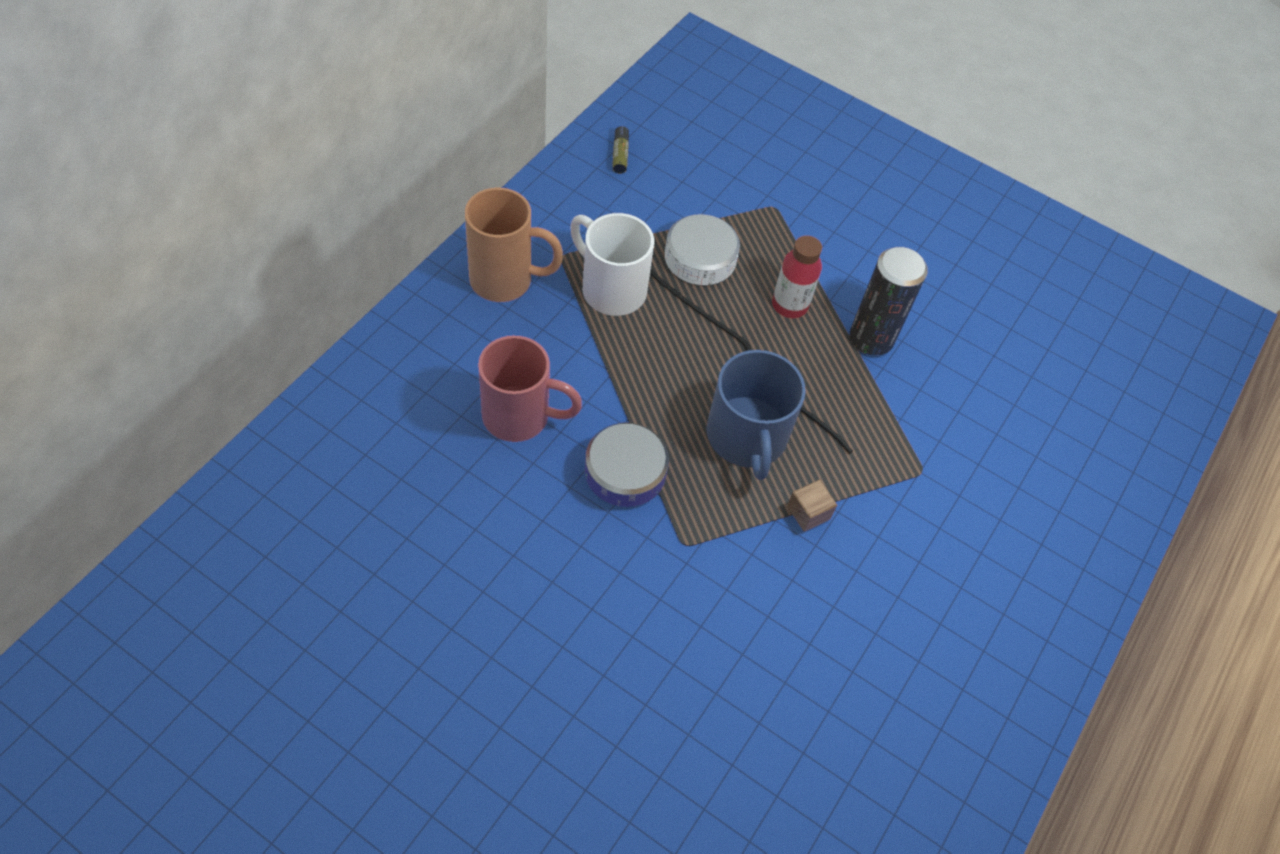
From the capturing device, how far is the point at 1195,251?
2512 millimetres

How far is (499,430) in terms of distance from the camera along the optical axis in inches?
46.64

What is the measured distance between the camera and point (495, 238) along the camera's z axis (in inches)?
47.27

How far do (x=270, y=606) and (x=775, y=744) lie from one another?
0.492 m

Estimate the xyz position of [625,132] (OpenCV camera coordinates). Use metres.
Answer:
(-0.018, -0.369, 1.427)

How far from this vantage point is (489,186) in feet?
6.271

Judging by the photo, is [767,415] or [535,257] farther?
[535,257]

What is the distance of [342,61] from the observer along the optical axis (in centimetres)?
140.8

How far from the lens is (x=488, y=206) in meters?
1.253

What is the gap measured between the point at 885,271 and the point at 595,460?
0.360 m

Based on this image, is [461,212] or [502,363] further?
[461,212]

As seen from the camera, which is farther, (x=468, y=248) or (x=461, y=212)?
(x=461, y=212)

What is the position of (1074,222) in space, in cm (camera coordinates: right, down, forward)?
(54.7, -25.7, 143.3)

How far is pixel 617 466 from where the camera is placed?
3.773ft

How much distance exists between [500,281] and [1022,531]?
62.1cm

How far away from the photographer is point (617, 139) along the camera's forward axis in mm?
1420

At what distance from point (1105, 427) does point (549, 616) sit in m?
0.656
